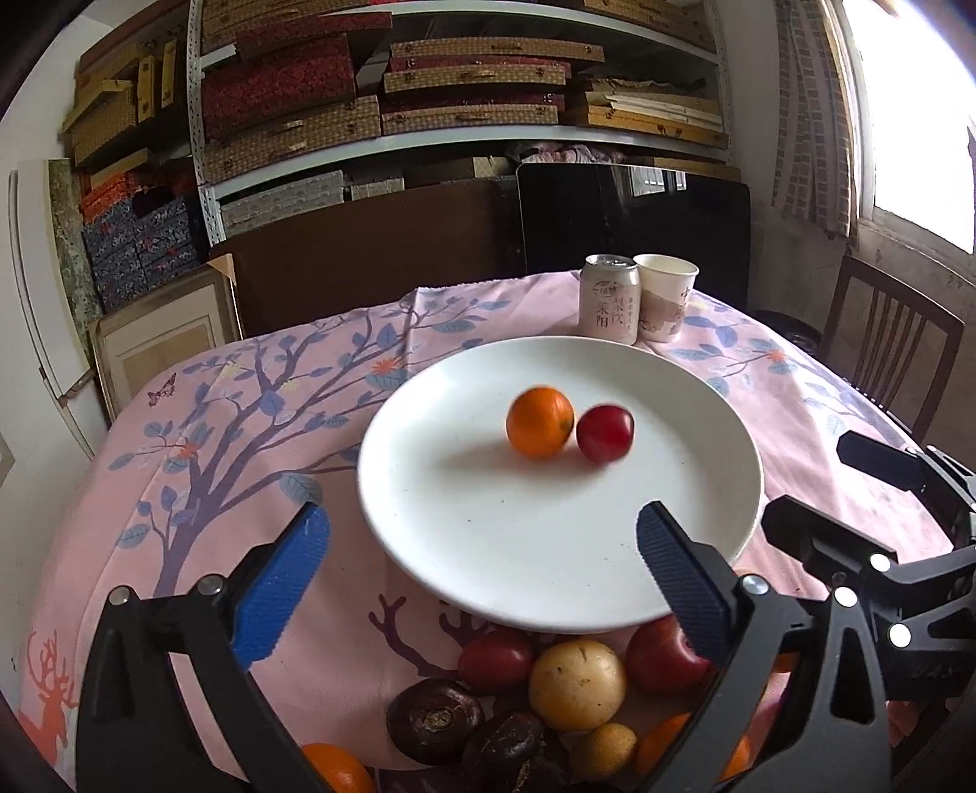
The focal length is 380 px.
Does the large orange at (x=540, y=419) come in wider than 2 centimeters?
1: No
2: Yes
=> 2: Yes
Picture-wise, does getting the large orange at (x=540, y=419) to the white plate at (x=516, y=540) require moving it down or up?
1: down
2: up
=> 1: down
